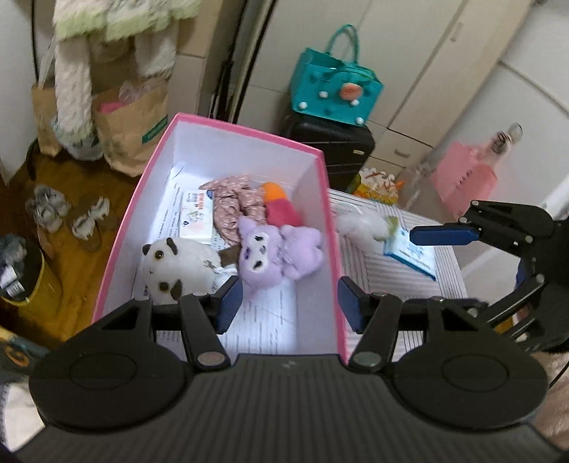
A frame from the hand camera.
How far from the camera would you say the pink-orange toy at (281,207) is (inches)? 14.2 inches.
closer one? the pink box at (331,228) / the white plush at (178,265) The white plush.
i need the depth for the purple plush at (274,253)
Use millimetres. 294 millimetres.
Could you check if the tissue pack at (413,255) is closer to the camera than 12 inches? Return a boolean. False
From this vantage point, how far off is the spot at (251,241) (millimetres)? 312 millimetres.
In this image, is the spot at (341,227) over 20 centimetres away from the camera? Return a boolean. True
